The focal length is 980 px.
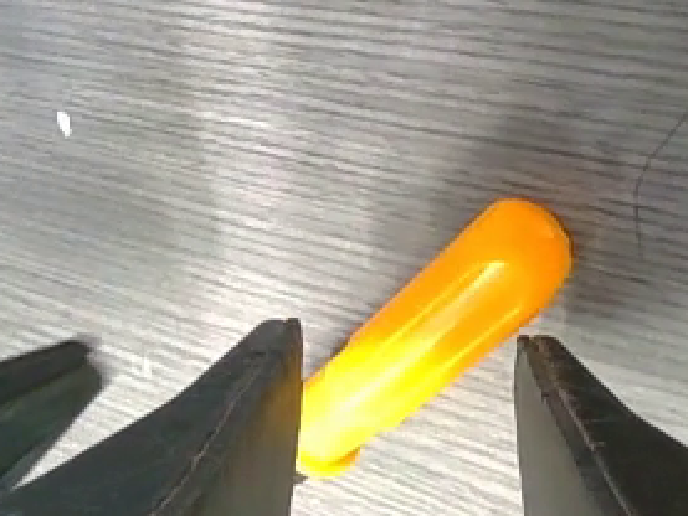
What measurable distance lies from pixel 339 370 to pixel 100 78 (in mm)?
72

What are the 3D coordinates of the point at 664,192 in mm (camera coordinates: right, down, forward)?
(44, -9, 130)

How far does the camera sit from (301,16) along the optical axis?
0.495 ft

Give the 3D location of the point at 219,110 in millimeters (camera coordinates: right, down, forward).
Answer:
(-21, -26, 172)

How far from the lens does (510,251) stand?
138 millimetres

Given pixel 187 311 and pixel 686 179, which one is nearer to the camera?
pixel 686 179

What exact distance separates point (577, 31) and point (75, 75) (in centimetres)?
10.5

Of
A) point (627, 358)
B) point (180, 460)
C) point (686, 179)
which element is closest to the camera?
point (180, 460)

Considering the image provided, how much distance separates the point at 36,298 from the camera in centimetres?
24.2

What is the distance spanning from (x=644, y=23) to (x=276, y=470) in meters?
0.074

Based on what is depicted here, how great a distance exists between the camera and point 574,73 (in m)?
0.129

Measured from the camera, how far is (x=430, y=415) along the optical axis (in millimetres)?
181

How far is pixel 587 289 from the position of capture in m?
0.146

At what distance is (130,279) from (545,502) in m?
0.129

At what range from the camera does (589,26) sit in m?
0.124

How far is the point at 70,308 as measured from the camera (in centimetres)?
23.5

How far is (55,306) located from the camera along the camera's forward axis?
238 millimetres

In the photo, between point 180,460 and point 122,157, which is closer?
point 180,460

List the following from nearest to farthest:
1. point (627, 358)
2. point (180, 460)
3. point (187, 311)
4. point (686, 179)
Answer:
1. point (180, 460)
2. point (686, 179)
3. point (627, 358)
4. point (187, 311)

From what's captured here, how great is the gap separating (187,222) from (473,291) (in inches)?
2.85

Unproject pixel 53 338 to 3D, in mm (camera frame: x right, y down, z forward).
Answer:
(-71, 20, 247)

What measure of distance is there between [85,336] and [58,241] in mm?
26

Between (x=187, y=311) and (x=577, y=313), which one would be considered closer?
(x=577, y=313)
